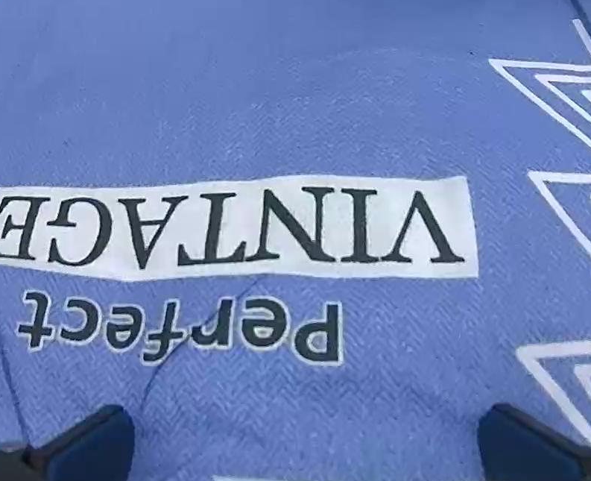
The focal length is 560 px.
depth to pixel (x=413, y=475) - 14 cm
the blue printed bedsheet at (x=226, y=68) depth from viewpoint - 22 cm
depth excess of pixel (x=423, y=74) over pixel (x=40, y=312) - 4 cm
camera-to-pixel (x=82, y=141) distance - 21 cm
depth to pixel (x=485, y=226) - 17 cm
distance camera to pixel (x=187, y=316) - 17 cm
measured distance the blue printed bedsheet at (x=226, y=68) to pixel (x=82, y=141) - 7 cm
